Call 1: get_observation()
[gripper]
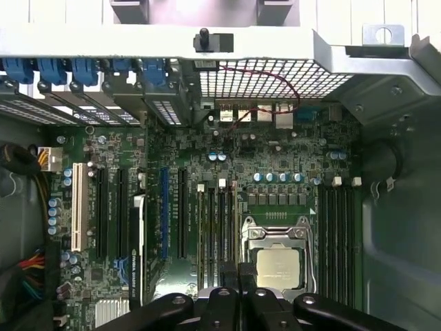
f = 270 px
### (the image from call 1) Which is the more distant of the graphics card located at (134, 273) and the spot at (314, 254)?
The spot at (314, 254)

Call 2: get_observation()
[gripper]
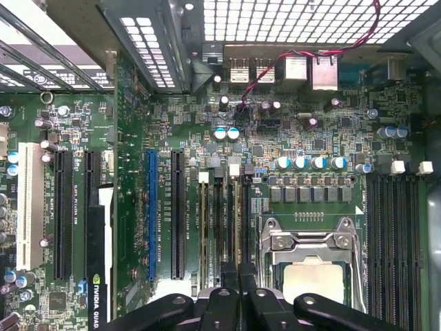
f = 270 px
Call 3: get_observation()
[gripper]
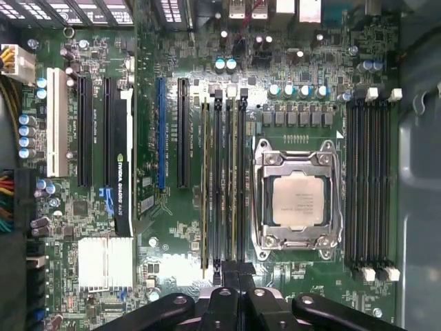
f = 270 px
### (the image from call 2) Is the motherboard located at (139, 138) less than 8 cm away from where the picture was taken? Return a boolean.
False

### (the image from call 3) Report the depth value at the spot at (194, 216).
Roughly 23.2 cm

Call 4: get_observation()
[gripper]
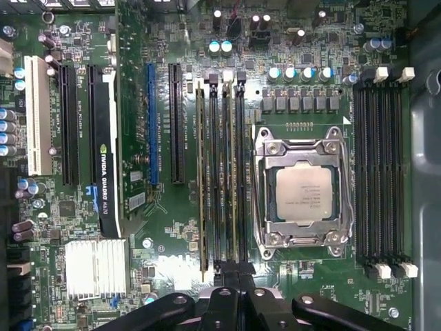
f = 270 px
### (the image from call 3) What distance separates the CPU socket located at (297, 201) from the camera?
Roughly 22.7 cm

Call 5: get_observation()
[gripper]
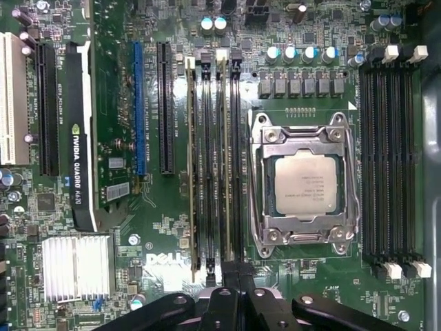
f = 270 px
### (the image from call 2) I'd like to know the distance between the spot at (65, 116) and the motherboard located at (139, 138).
Roughly 7.7 cm

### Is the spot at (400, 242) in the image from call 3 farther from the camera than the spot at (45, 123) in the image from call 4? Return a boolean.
True

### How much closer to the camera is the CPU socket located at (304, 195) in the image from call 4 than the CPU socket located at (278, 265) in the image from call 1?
6.5 cm

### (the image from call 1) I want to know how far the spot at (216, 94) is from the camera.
Roughly 23.8 cm

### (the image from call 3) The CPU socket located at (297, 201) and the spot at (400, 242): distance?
Roughly 9.9 cm

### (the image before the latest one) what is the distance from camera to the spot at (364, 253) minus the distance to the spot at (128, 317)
Roughly 11.5 cm

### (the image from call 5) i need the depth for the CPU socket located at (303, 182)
Roughly 18.9 cm

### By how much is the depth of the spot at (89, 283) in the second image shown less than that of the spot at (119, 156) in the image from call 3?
3.2 cm

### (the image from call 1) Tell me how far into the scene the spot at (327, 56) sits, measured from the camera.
Roughly 14.7 cm

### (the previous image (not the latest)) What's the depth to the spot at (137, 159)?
Roughly 16.4 cm

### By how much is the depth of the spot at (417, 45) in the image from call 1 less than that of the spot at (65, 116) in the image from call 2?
4.9 cm

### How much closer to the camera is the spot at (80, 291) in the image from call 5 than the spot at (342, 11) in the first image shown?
12.7 cm

